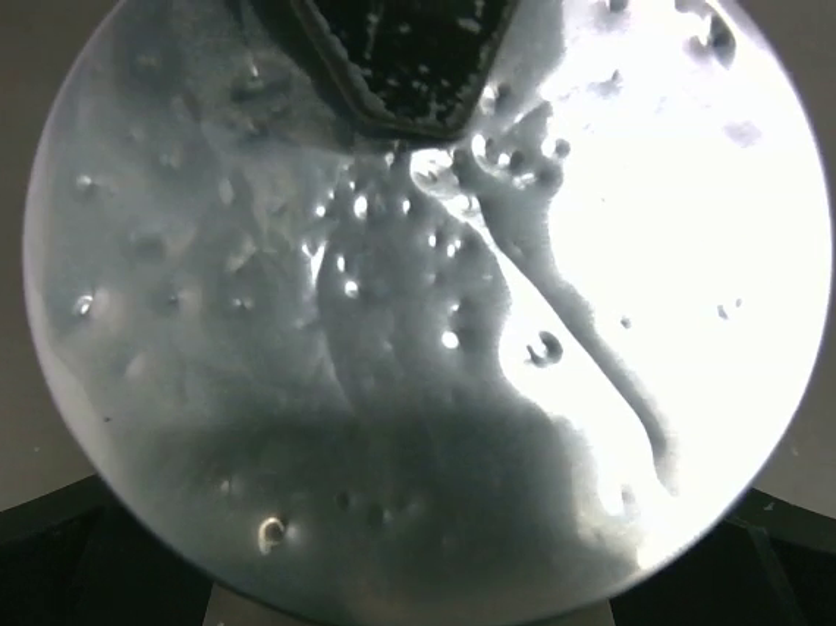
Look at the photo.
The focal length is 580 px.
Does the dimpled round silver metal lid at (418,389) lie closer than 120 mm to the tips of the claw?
yes
